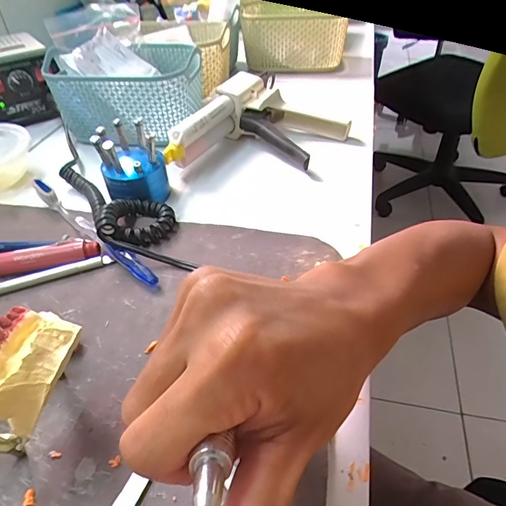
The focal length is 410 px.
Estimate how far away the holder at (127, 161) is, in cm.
38.9
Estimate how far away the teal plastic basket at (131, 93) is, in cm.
50.0
